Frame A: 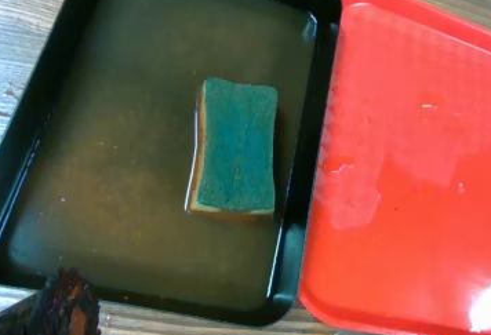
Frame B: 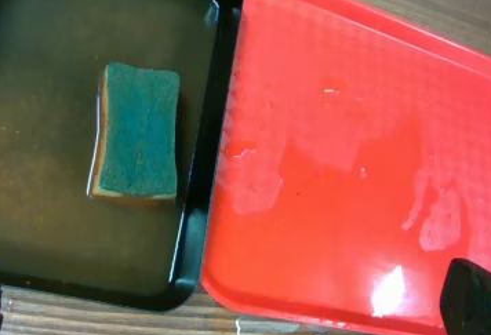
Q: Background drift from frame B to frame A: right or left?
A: right
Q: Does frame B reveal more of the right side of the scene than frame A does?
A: yes
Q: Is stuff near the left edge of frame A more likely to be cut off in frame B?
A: yes
